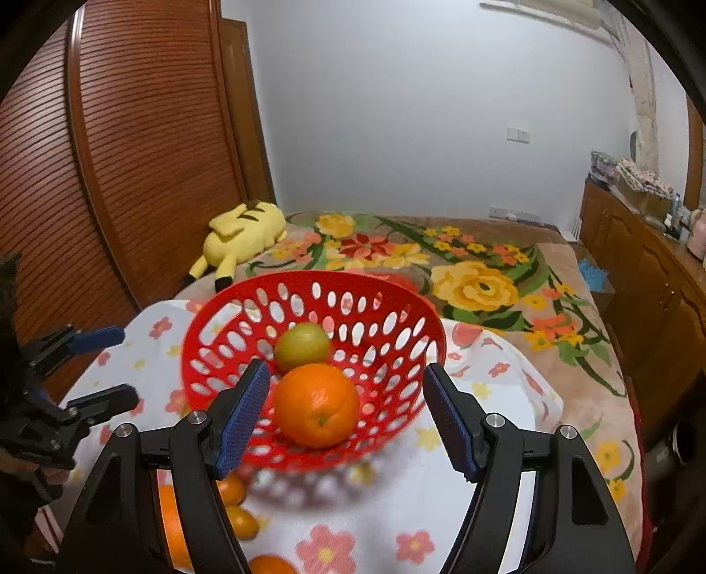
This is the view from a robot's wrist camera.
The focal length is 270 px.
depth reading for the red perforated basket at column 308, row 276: 33.6 cm
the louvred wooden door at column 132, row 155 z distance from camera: 61.8 cm
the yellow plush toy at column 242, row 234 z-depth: 100.6 cm
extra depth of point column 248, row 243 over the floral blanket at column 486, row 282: 16.0 cm
